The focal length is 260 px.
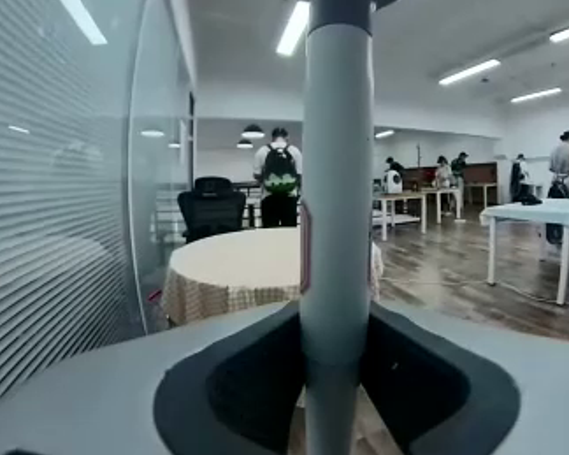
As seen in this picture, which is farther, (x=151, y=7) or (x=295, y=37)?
(x=295, y=37)

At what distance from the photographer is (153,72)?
1.424m

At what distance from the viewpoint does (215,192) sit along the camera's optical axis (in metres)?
1.990

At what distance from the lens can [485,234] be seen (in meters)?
3.913

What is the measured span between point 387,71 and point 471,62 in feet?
6.370

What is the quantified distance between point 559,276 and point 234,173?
5.771m

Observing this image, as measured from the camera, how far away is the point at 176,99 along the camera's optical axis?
7.526ft

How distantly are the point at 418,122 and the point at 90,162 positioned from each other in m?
5.695

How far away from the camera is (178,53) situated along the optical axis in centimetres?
211.4

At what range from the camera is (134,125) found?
1.187 meters

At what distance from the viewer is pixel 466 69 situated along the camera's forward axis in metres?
3.249

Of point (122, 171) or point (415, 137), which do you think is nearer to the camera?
point (122, 171)

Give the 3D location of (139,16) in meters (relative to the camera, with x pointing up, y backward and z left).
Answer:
(0.977, -0.990, 0.761)

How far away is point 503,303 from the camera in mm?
1772

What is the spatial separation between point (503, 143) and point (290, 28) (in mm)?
6300

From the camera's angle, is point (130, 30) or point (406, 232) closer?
point (130, 30)

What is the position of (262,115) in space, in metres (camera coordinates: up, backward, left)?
(1.821, -4.099, 0.400)
